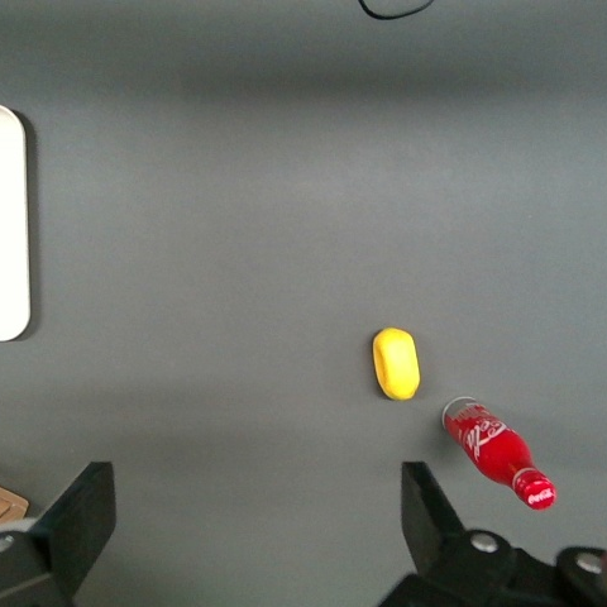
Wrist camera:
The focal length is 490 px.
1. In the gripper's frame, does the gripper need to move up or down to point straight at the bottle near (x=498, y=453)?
Down
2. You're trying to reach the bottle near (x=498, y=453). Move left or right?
Right
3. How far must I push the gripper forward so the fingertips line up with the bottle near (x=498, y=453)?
0.277 metres
